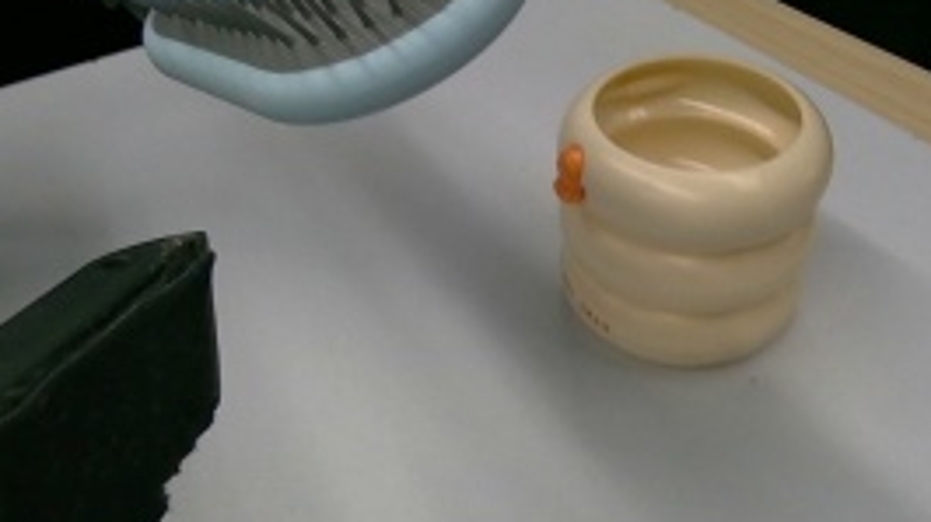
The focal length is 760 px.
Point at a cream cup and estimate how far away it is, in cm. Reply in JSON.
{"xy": [694, 208], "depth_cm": 25.6}
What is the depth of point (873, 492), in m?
0.270
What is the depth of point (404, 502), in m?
0.279
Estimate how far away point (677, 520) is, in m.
0.268
